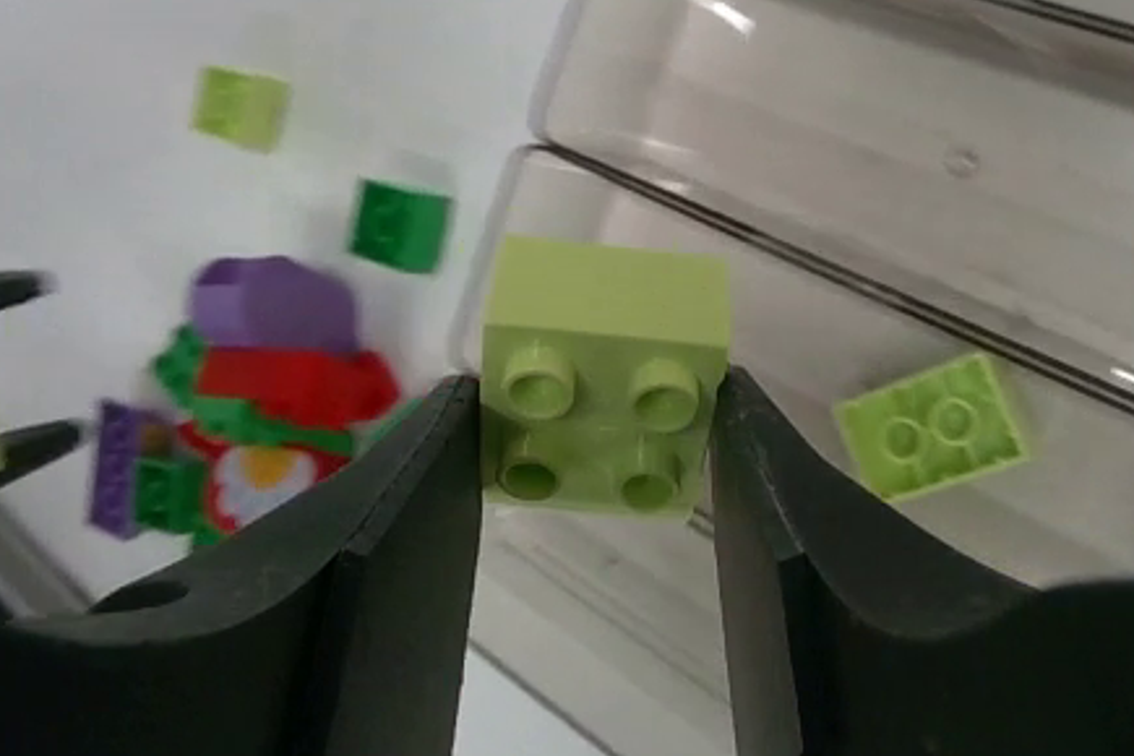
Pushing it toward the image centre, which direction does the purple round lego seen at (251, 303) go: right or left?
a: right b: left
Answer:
a
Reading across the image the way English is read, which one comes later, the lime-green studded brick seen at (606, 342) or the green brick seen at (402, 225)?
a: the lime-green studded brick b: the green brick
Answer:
a
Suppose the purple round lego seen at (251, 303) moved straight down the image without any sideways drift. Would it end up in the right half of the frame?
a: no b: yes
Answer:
a
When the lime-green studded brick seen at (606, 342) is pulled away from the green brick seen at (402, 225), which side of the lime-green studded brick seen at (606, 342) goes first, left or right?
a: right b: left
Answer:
a
